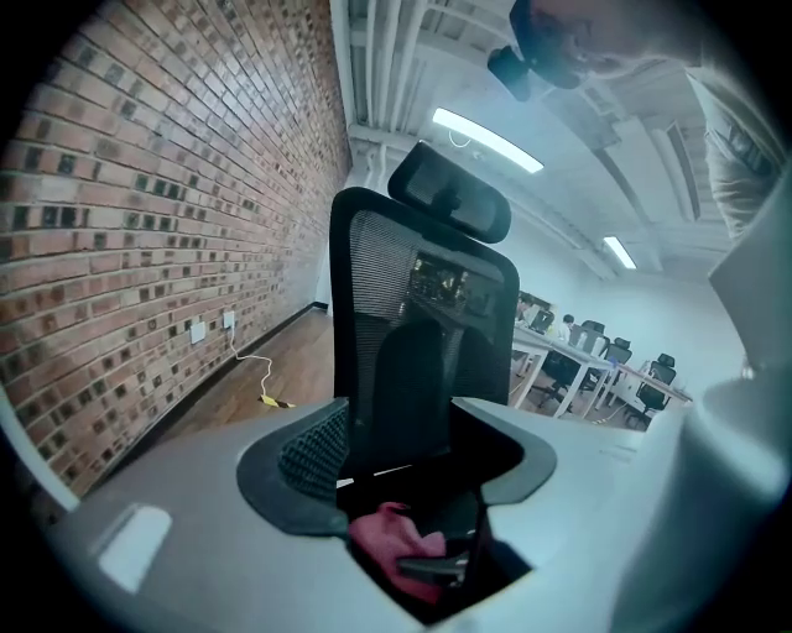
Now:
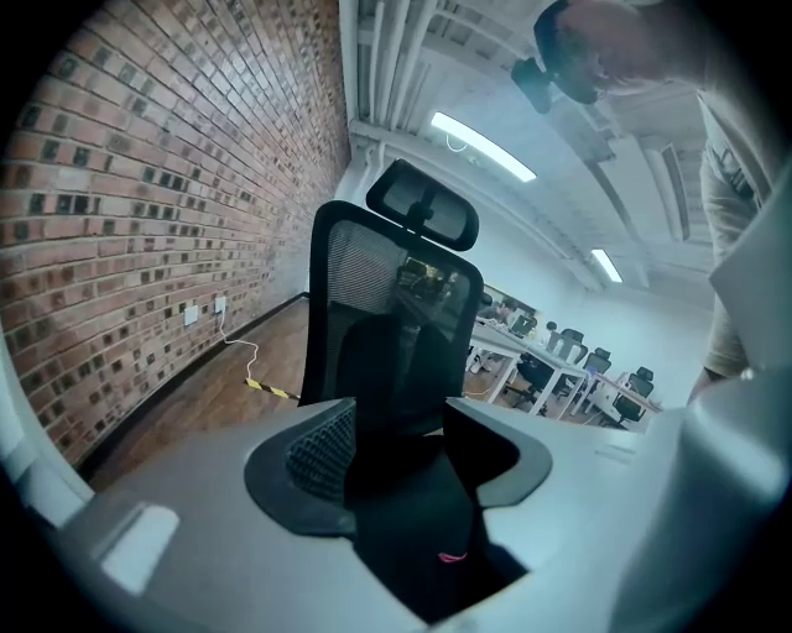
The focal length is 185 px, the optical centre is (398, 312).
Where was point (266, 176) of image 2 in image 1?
[268, 182]
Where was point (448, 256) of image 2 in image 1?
[480, 249]
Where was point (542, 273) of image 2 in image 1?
[554, 266]
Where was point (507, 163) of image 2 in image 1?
[513, 155]
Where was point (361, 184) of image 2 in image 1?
hidden
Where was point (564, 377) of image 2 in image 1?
[589, 371]
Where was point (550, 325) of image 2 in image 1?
[566, 318]
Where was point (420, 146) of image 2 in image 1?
hidden
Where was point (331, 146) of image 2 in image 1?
[331, 152]
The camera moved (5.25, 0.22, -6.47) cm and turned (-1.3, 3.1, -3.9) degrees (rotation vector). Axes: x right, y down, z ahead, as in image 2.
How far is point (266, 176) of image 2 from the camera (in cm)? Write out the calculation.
In image 1: (268, 182)
Lens distortion: too large to triangulate
Estimated depth ≈ 84.6 cm
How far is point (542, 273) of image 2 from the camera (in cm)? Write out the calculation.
In image 1: (554, 266)
Lens distortion: too large to triangulate
Estimated depth ≈ 331.1 cm
